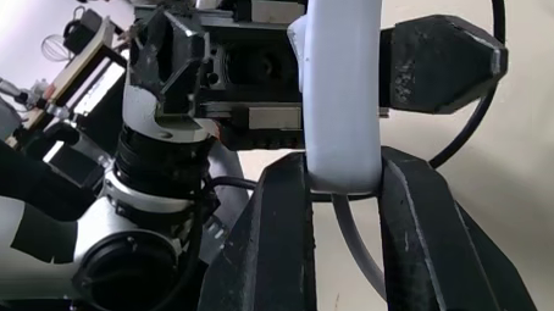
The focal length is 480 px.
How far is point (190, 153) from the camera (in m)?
0.318
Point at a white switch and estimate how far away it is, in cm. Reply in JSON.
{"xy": [342, 49], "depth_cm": 8.7}
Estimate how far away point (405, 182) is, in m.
0.077
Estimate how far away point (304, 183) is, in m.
0.081
